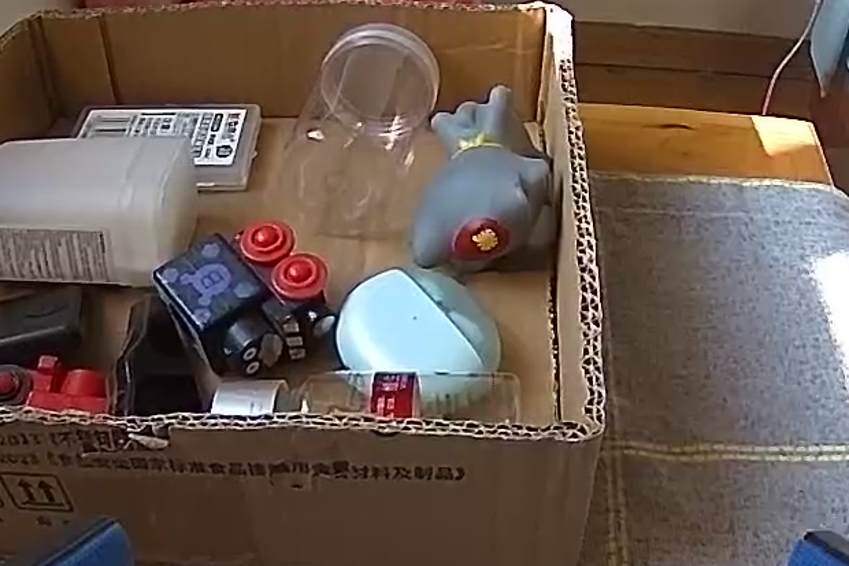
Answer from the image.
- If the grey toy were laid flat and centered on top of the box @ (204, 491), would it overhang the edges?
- no
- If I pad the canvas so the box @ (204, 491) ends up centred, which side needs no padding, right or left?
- right
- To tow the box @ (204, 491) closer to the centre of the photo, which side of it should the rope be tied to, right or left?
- right
